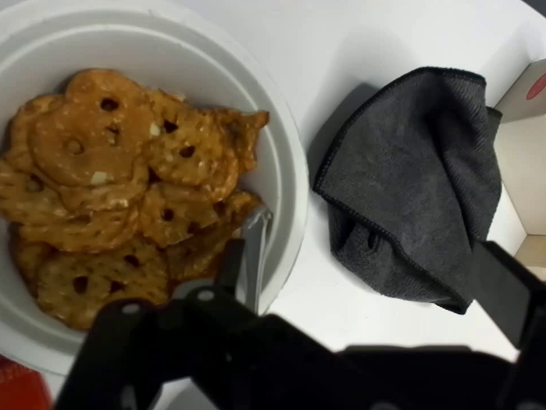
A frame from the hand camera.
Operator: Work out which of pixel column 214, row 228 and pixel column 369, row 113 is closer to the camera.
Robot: pixel column 214, row 228
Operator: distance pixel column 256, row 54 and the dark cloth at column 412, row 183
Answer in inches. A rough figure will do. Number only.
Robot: 5
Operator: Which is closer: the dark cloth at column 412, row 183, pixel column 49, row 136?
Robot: pixel column 49, row 136
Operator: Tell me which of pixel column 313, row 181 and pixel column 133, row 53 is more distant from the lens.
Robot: pixel column 313, row 181
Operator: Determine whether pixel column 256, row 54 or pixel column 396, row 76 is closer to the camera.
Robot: pixel column 256, row 54
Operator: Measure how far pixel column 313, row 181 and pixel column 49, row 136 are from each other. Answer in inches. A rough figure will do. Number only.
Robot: 6
